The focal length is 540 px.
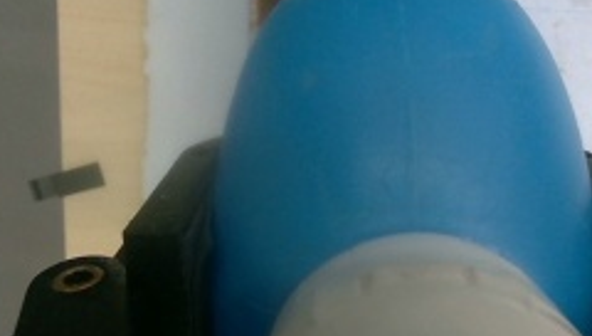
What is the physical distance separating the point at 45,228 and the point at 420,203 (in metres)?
1.24

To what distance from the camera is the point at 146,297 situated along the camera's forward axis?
76 millimetres

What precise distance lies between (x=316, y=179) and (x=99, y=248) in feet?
1.45

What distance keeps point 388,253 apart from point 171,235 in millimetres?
29

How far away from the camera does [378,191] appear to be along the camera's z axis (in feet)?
0.23

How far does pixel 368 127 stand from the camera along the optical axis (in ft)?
0.23

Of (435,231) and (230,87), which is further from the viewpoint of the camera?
(230,87)

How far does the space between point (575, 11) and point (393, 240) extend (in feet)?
1.22

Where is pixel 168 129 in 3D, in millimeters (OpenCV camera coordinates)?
(-100, -31, 432)

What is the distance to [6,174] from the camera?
3.813ft

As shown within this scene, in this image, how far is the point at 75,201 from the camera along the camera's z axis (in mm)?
469

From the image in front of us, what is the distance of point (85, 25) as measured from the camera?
0.43 meters

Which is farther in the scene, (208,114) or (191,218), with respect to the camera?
(208,114)

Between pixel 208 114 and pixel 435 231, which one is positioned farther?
pixel 208 114

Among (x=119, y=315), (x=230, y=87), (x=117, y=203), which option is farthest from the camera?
(x=117, y=203)

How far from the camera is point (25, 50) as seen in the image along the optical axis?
1.11 m

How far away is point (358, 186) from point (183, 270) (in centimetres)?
2.6

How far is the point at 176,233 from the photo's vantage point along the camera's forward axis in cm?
7.4

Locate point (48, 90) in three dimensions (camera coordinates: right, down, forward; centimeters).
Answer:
(-50.4, -16.0, 111.4)

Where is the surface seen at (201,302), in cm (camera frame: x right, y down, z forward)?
(-1.3, 1.9, 7.9)

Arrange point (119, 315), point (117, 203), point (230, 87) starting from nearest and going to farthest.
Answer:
point (119, 315) < point (230, 87) < point (117, 203)

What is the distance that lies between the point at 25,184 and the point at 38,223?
0.288 ft

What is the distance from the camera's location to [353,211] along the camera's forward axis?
0.07 meters
